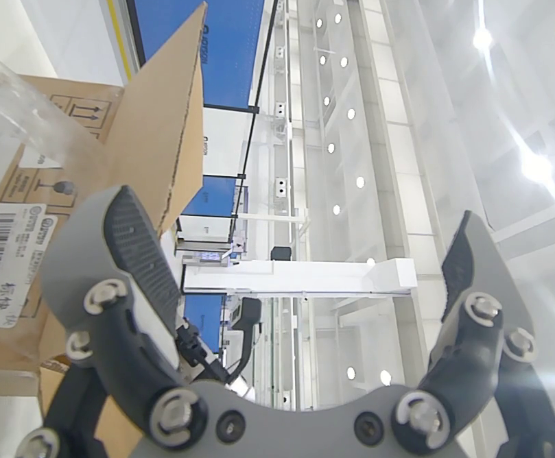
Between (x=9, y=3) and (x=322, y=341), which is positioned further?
(x=322, y=341)

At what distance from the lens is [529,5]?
3.79 m

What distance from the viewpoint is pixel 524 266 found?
4.18 m

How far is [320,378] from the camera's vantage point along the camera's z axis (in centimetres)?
701.1

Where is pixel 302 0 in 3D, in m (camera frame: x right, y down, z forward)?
(0.660, -6.368, 8.427)

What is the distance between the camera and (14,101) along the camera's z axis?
266 millimetres

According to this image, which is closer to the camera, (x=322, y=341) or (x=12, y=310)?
(x=12, y=310)

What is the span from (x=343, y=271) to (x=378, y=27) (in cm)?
521.9

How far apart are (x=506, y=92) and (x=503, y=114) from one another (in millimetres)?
324

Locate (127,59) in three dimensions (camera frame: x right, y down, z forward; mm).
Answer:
(-1246, -1400, 2618)

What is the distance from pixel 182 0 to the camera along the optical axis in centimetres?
222.6

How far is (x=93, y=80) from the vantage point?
2.09m

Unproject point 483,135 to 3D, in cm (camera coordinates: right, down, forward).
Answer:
(319.8, -144.1, 472.6)

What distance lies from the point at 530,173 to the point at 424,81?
2698 millimetres

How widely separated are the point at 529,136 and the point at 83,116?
17.200 ft

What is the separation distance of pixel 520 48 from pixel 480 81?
75.5cm

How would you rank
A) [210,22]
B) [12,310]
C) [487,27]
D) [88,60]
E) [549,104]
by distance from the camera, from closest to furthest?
[12,310] → [88,60] → [210,22] → [549,104] → [487,27]

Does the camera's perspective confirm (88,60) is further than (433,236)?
No

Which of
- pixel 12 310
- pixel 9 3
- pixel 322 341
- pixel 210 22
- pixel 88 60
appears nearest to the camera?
pixel 12 310

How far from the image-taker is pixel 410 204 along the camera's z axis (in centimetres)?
571.6

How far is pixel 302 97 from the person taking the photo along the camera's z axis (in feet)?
26.59

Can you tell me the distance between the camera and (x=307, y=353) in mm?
7147

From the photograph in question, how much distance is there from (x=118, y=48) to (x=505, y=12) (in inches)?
204.02
